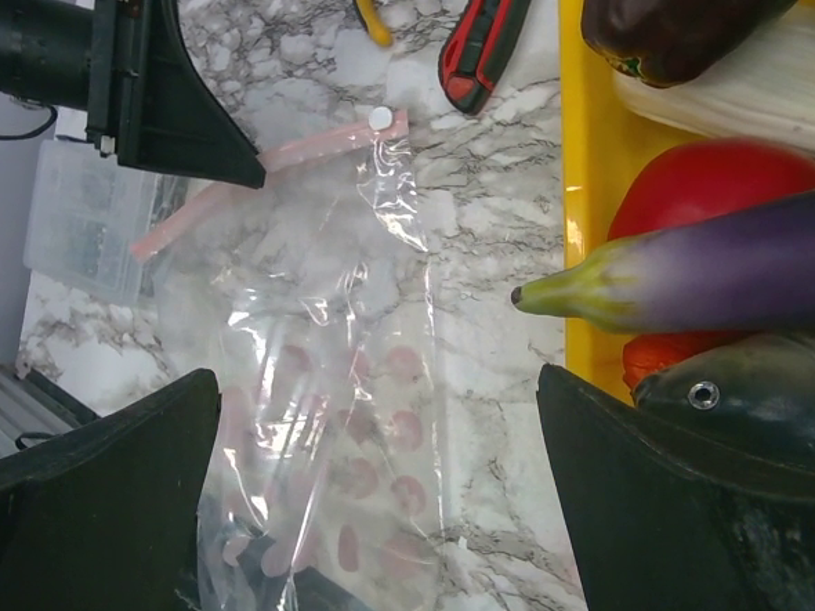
So if I just push forward from here, do I pass within 2 centimetres of the red-and-black knife at pixel x=480, y=47? Write 1 for yes and 0 for no. Answer: 0
what sideways move puts the gripper in line with the purple eggplant at pixel x=756, y=268? Answer: Seen from the wrist camera, the purple eggplant at pixel x=756, y=268 is offset from the fingertips by 10.9 centimetres to the right.
how far ahead of the gripper tips is the red-and-black knife at pixel x=480, y=47 along its axis Answer: The forward offset of the red-and-black knife at pixel x=480, y=47 from the gripper's fingertips along the approach axis is 23.0 centimetres.
